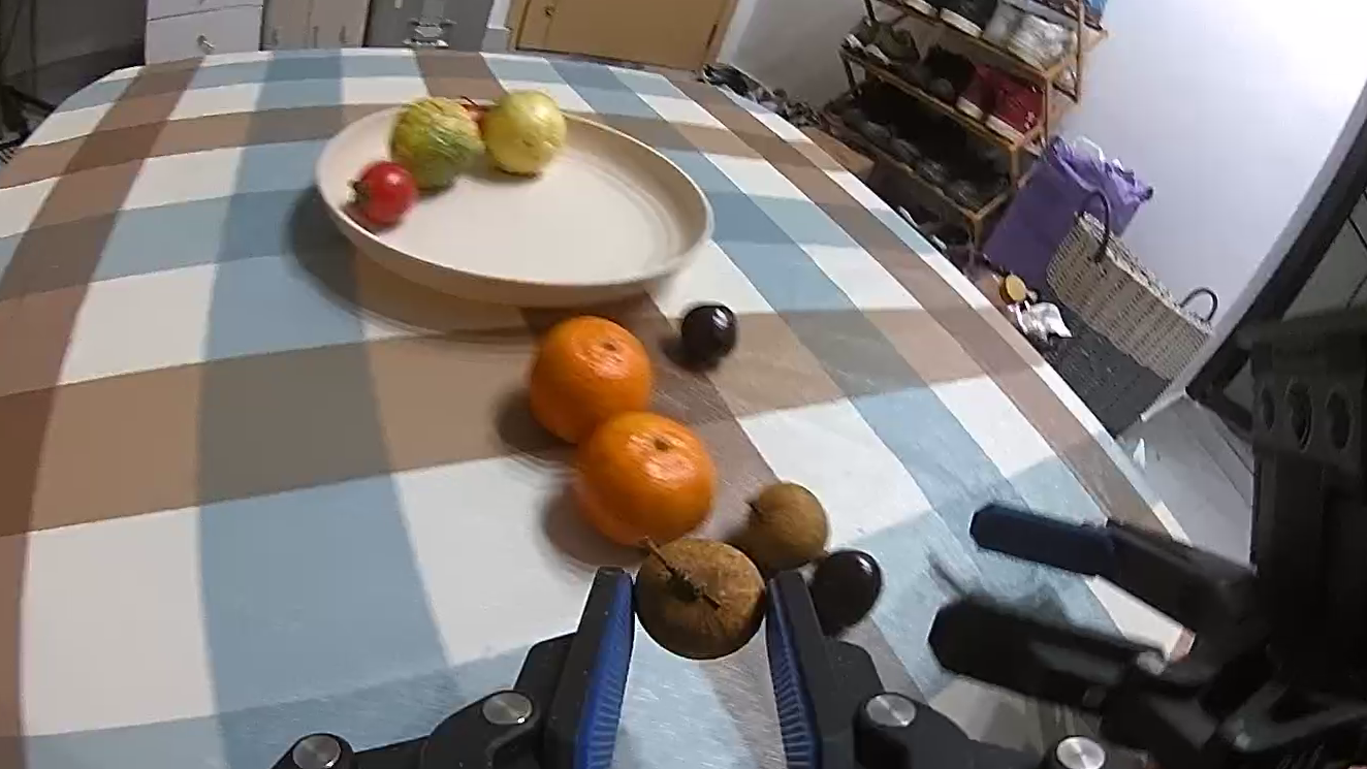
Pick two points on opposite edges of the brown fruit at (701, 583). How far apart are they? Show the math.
Physical size: about 2.5 cm
Endpoints: (698, 660), (703, 538)
Apparent size = sqrt((703 - 698)^2 + (660 - 538)^2) = 122 px
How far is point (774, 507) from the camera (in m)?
0.212
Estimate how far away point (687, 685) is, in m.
0.184
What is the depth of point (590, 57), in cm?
249.7
